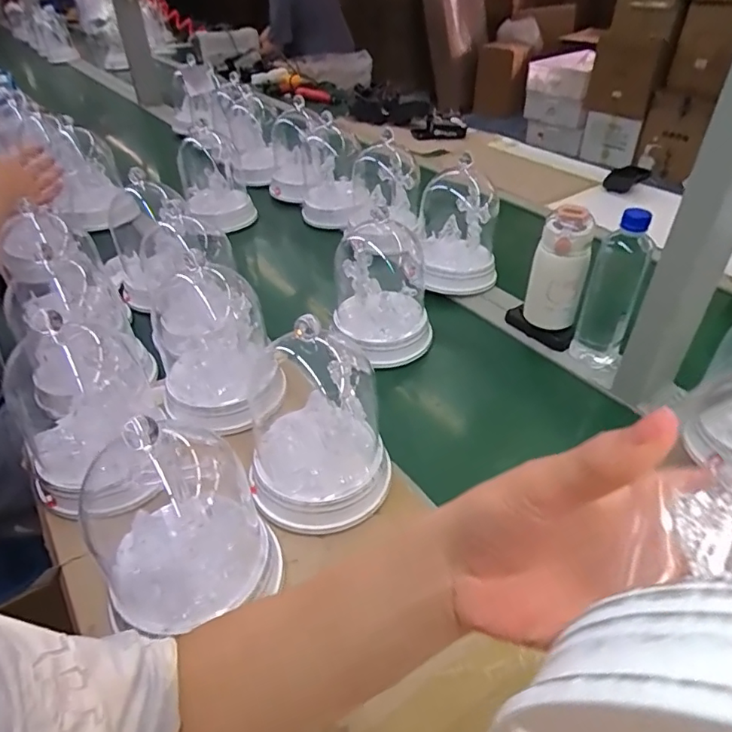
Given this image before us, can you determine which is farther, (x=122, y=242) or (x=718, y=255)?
(x=122, y=242)

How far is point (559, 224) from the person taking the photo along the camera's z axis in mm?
686

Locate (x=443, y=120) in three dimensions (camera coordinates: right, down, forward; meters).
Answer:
(0.226, -0.710, 1.542)

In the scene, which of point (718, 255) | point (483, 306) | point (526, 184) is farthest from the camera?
point (526, 184)

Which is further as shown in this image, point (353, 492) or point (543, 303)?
point (543, 303)

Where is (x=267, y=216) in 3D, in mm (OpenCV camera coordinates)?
(-224, -341, 1216)

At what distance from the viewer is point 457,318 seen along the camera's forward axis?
0.909 m

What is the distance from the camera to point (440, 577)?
0.247 metres

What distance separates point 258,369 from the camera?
654 millimetres

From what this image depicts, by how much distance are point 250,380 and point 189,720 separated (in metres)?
0.382

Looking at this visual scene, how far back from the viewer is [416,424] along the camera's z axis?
1.041 meters

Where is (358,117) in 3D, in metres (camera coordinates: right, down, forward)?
(-0.027, -0.838, 1.800)

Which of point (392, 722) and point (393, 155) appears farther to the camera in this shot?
point (393, 155)

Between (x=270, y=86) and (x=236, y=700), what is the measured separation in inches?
86.91

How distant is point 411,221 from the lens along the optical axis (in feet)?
3.397

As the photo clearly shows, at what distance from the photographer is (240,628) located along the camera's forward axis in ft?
1.078

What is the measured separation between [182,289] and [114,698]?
0.503 m

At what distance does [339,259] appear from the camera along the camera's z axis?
0.756 metres

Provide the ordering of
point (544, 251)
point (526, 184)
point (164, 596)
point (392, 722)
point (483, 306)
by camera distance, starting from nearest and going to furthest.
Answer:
point (392, 722) → point (164, 596) → point (544, 251) → point (483, 306) → point (526, 184)

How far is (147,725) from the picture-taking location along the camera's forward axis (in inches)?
11.91

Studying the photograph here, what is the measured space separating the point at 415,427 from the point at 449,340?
20.3 cm

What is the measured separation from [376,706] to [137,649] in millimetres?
192

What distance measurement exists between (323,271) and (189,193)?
322 millimetres
